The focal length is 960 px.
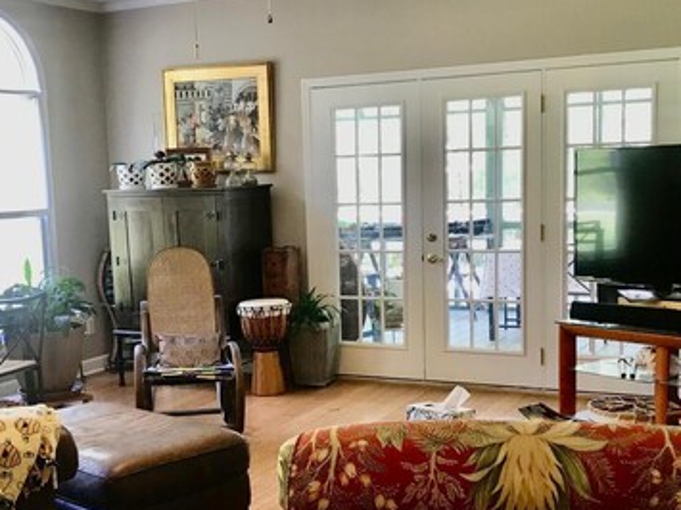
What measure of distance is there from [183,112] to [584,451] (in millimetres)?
5628

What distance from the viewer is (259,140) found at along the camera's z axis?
6.68m

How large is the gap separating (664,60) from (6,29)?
4145mm

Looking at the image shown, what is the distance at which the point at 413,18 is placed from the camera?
613 centimetres

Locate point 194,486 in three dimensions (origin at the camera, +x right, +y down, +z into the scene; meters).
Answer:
(-0.52, 0.82, 3.36)

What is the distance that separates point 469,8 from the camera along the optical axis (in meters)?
5.97

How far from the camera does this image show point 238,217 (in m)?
6.36

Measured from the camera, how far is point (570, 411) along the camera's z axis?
188 inches

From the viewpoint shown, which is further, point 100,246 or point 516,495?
point 100,246

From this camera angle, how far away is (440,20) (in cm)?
605

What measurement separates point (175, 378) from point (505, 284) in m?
2.17

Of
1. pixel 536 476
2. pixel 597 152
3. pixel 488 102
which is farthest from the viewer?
pixel 488 102

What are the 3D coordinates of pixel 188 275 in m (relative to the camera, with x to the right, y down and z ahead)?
(-0.88, 0.12, 5.55)

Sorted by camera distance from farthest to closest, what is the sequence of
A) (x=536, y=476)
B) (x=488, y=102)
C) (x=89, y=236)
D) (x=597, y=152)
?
(x=89, y=236)
(x=488, y=102)
(x=597, y=152)
(x=536, y=476)

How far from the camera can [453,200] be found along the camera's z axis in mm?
6118

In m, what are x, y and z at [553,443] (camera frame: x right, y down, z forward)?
(0.38, 0.34, 1.72)

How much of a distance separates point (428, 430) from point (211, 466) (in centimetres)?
182

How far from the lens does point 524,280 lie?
19.5ft

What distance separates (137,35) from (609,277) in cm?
393

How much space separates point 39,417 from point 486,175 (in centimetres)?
378

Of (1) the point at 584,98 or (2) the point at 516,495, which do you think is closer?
(2) the point at 516,495

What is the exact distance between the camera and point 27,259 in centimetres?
650

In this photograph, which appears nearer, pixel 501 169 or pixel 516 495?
pixel 516 495
